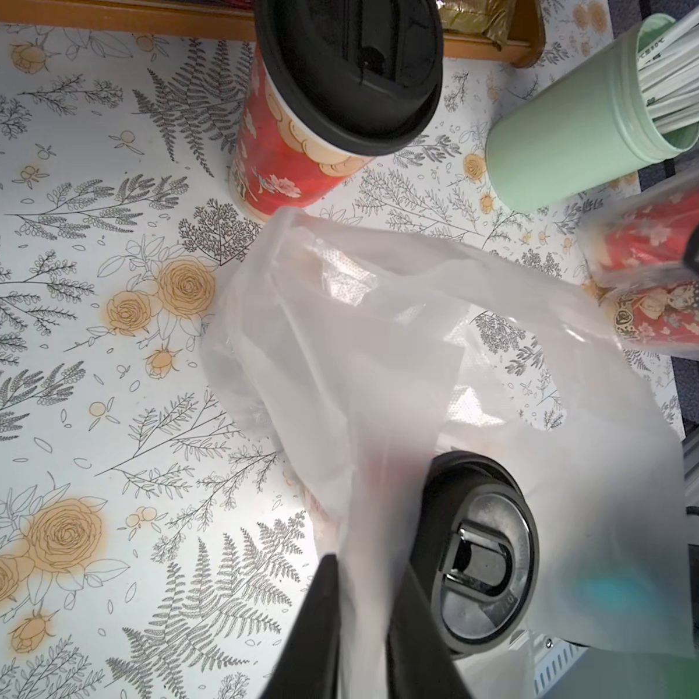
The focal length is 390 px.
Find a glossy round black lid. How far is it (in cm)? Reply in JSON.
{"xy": [349, 54], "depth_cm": 15.2}
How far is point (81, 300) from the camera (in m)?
0.262
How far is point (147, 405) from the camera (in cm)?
27.8
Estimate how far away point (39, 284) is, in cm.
25.2
